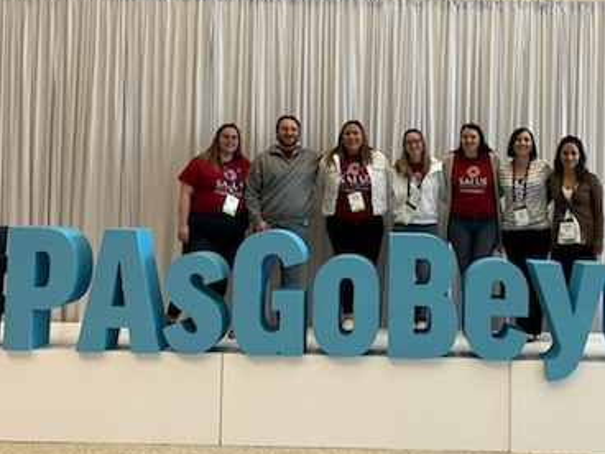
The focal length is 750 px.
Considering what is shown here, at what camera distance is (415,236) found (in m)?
3.47

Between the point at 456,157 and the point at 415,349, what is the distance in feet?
4.95

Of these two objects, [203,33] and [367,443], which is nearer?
[367,443]

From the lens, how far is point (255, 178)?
4.59 metres

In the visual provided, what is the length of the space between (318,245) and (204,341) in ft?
4.98

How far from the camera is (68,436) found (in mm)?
3638

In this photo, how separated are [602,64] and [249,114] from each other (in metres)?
2.33

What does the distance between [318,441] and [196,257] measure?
102 cm

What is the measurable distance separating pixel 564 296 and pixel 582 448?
676 mm

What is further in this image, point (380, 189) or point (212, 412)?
point (380, 189)

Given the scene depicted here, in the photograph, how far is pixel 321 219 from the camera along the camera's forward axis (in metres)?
4.91

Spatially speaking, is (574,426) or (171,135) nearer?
(574,426)

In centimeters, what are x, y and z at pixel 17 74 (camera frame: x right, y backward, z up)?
(-183, -502, 99)

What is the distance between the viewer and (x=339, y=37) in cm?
485

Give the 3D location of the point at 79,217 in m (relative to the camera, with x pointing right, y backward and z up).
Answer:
(-1.42, -5.01, 0.06)

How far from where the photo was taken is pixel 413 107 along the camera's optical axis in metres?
4.83

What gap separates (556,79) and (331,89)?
4.84 feet

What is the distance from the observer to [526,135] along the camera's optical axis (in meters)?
4.33

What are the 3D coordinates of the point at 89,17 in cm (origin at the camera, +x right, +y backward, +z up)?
(-138, -498, 137)

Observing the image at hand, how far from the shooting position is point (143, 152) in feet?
16.3

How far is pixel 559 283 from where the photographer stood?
3338 millimetres
